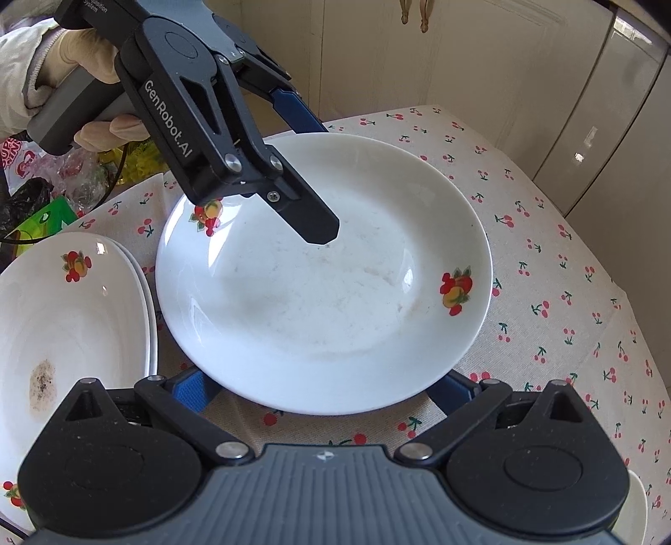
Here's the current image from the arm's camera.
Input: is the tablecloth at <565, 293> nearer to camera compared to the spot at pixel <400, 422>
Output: No
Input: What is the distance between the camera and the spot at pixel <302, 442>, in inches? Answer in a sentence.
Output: From where the picture was taken, the spot at pixel <302, 442> is about 5 in away.
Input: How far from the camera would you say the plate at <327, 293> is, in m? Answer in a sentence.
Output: The plate at <327, 293> is at a depth of 0.18 m.
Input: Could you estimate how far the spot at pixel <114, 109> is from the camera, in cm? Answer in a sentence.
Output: The distance between the lens and the spot at pixel <114, 109> is 12 cm.
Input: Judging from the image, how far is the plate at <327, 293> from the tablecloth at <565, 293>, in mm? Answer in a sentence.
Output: As the crow flies, the plate at <327, 293> to the tablecloth at <565, 293> is 176 mm.
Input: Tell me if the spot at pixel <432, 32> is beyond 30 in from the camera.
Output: No
